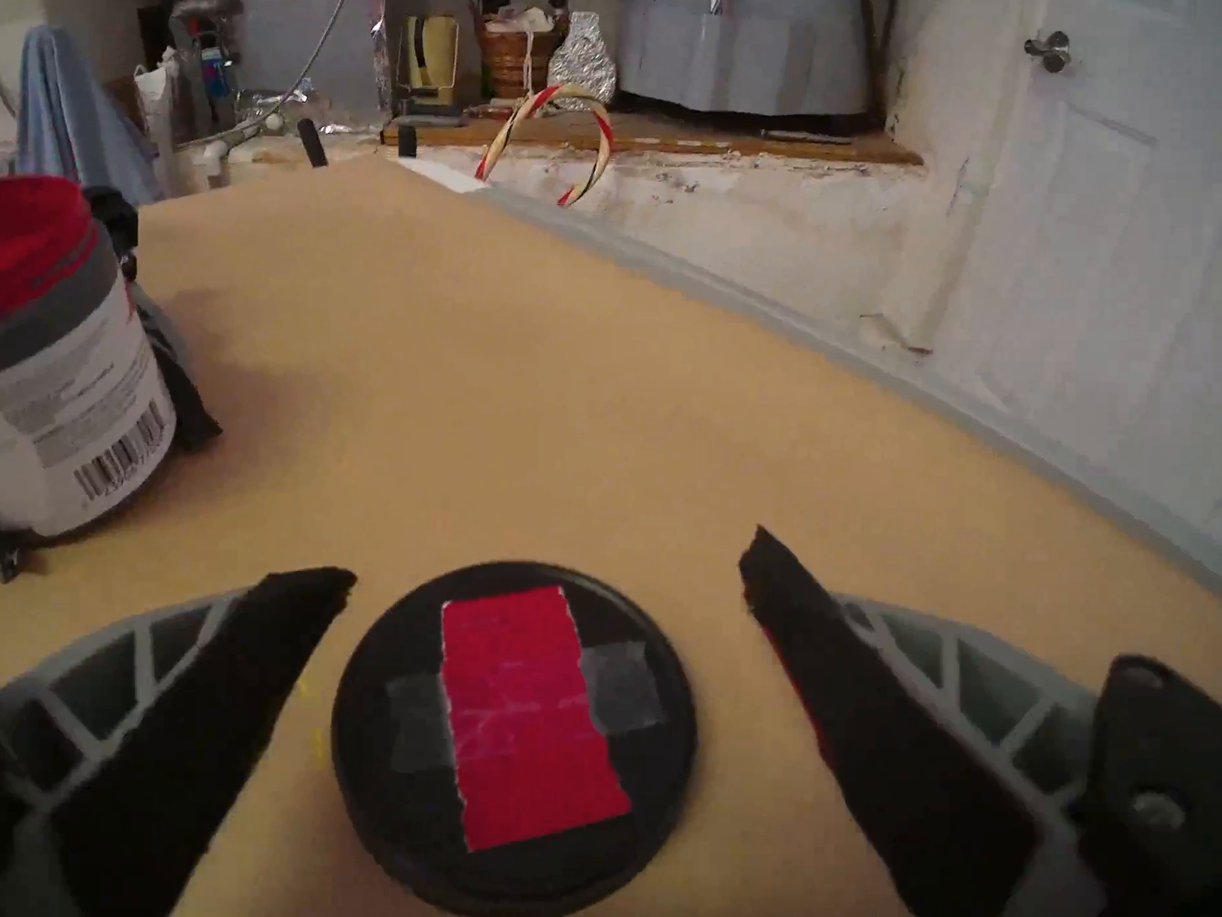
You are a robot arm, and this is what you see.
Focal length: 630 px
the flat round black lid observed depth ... 11.8cm
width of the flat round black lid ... 7.1cm
